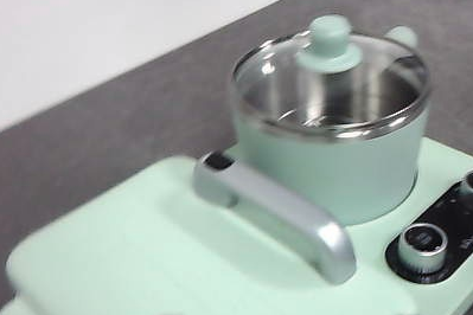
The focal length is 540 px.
### What's the minimum gripper opening that fits around the knob at pixel (423, 240)? Report lengths in centimeters.
3.1 cm

### What is the maximum extent of the lid at pixel (333, 83)? Report lengths in centimeters.
15.4 cm

